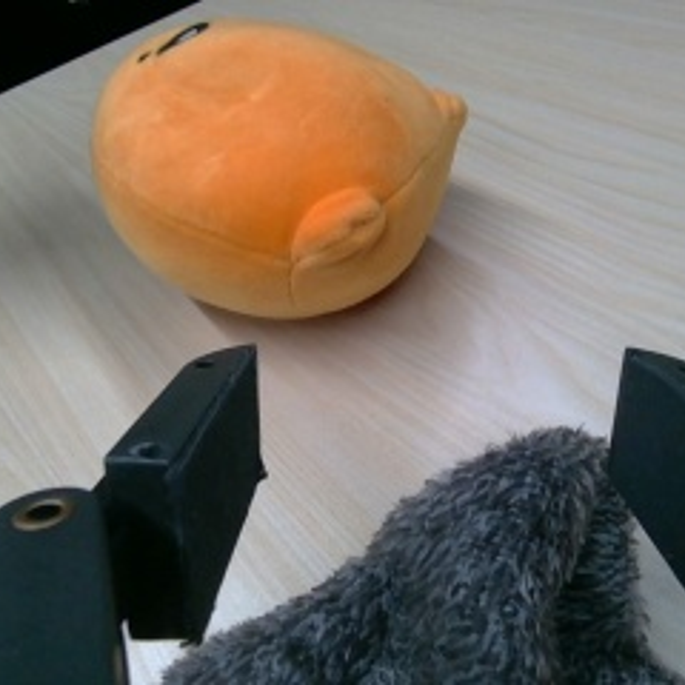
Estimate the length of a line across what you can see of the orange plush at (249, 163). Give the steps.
Real size ≈ 13.0 cm
Edges: (94, 119), (431, 216)
Size in the image = √((431 − 94)² + (216 − 119)²) = 351 px
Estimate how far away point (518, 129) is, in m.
0.341
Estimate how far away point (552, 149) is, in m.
0.322
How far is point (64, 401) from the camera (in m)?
0.262
